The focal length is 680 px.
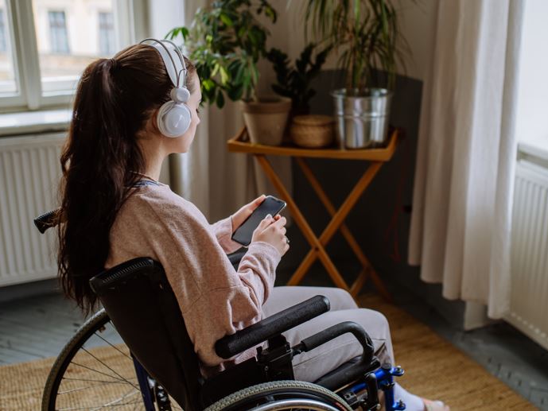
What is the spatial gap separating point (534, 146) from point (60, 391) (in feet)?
5.81

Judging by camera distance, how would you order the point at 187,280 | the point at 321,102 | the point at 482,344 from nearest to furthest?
the point at 187,280
the point at 482,344
the point at 321,102

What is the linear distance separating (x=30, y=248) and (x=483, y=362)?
1812 millimetres

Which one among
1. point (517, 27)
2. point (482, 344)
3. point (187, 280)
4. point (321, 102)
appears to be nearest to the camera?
point (187, 280)

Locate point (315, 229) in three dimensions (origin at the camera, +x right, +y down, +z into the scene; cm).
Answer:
(19, 11, 320)

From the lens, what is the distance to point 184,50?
2567mm

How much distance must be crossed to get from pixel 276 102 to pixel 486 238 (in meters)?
0.93

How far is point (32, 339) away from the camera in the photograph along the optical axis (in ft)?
8.56

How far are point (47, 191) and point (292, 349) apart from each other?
1698 mm

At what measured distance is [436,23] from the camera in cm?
233

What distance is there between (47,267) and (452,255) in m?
1.63

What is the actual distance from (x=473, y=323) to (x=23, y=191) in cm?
183

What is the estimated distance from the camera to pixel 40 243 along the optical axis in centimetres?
279

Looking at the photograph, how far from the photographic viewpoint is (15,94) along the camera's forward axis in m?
2.89

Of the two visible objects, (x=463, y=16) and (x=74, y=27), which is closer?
(x=463, y=16)

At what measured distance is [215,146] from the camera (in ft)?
9.21

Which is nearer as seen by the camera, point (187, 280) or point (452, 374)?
point (187, 280)

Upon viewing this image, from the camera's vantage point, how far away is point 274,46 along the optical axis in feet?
9.25

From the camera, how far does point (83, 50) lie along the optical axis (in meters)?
2.99

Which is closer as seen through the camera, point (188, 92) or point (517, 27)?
point (188, 92)

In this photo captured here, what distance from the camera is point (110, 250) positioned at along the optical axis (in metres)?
1.31

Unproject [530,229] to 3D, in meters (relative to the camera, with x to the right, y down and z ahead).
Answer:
(0.86, 0.08, 2.28)

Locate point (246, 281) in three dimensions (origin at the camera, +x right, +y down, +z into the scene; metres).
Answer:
(-0.05, 0.15, 1.36)
